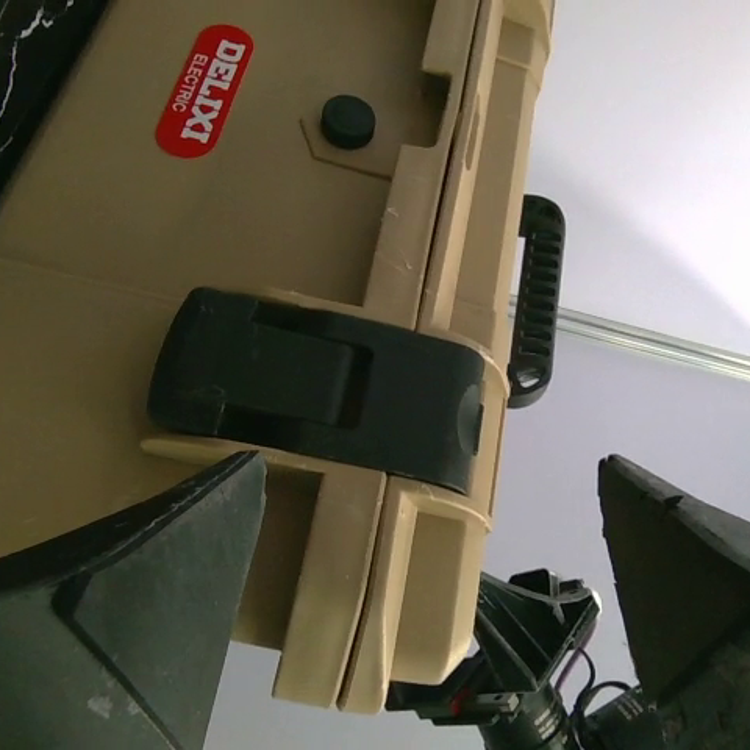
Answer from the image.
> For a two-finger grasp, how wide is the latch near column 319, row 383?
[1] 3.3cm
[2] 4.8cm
[2]
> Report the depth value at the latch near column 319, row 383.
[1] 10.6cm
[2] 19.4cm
[2]
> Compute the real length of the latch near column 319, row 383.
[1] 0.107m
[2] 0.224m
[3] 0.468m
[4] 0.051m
[1]
